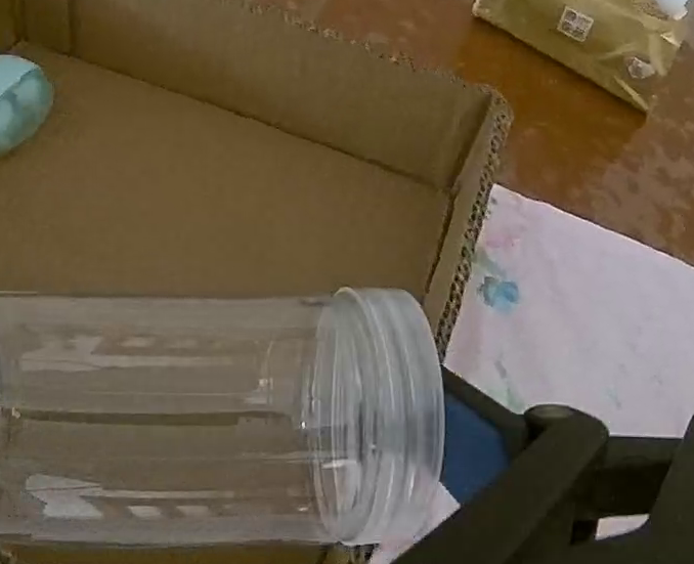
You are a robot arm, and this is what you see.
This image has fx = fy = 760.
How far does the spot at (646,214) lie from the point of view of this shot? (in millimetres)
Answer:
That's 405 millimeters.
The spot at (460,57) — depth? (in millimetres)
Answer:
About 446 millimeters from the camera.
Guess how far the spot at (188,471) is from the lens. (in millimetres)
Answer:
About 113 millimeters.
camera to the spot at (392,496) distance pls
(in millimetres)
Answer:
Looks like 119 millimeters.
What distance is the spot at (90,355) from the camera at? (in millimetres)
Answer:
That's 115 millimeters.
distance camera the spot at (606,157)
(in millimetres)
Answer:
424 millimeters, roughly.
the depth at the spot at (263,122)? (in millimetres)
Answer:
Estimated at 360 millimeters.
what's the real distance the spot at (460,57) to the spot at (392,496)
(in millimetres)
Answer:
I'd say 373 millimeters.
